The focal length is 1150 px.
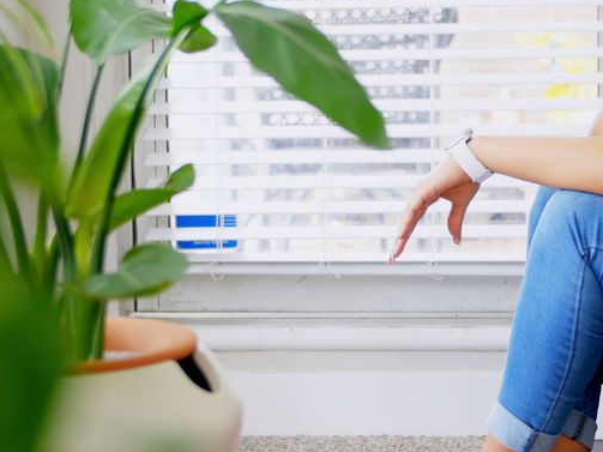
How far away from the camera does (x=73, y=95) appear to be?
105 inches

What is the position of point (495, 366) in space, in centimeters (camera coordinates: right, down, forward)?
(44, 32, 260)

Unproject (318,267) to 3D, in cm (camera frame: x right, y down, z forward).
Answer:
(4, 10, 273)

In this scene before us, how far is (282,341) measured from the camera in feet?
8.69

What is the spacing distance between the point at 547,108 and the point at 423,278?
505 mm

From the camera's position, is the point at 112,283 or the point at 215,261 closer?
the point at 112,283

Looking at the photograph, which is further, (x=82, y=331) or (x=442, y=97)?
(x=442, y=97)

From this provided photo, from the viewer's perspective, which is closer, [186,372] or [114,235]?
[186,372]

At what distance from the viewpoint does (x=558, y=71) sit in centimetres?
260

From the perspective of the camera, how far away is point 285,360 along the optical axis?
2.68 m

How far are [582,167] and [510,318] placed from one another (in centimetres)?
123

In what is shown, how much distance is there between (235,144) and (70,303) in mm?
1822

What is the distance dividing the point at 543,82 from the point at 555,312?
115 centimetres

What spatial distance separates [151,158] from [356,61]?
1.78ft

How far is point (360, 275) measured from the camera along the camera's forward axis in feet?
9.02

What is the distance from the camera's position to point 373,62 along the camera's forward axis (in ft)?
8.77

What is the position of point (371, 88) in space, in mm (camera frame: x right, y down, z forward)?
(162, -322, 2669)

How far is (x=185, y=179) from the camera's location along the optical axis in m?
1.04

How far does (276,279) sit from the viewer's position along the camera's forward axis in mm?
2799

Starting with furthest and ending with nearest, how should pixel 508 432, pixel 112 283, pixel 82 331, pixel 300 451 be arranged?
pixel 300 451 > pixel 508 432 > pixel 82 331 > pixel 112 283

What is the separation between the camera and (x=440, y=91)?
8.72 feet

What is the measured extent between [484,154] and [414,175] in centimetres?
98

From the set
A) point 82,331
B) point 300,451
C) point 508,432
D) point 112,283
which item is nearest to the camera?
point 112,283
